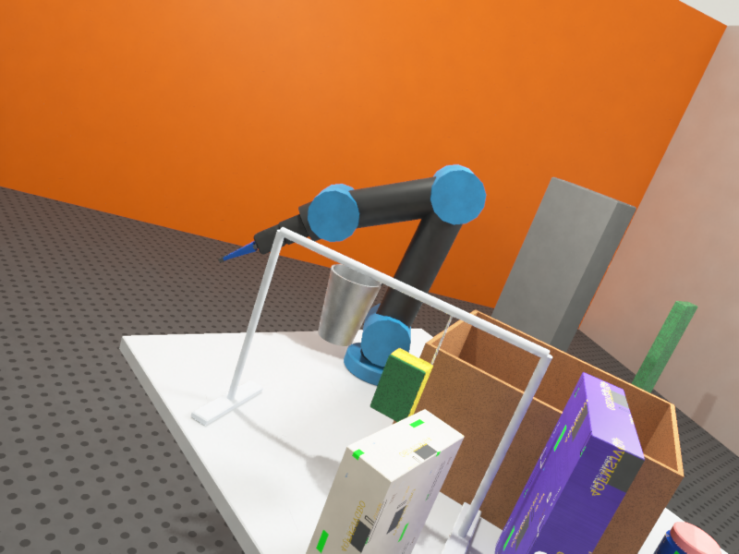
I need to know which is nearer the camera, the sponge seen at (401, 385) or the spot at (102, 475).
The sponge seen at (401, 385).
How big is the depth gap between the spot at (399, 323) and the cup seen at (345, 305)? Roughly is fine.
37 cm.
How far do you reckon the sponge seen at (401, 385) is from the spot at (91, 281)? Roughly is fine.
230 cm.
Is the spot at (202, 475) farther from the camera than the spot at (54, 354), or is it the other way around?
The spot at (54, 354).
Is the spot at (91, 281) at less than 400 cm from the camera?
Yes.
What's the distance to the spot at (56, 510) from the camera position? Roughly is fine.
144 cm.
